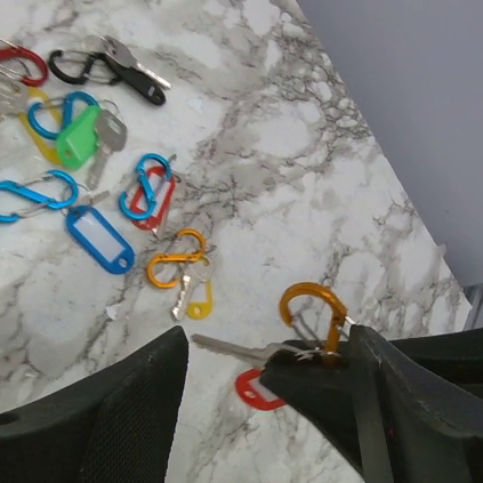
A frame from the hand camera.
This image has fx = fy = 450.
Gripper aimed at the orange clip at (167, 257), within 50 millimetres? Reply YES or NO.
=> NO
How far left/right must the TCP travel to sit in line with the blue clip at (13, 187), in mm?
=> 141 millimetres to the left
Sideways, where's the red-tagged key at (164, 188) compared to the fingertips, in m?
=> 0.077 metres to the left
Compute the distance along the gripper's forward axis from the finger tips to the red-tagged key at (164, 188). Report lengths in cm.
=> 16.4 centimetres
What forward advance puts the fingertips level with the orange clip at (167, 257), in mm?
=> 120 millimetres
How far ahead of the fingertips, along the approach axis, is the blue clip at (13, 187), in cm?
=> 11.2 centimetres
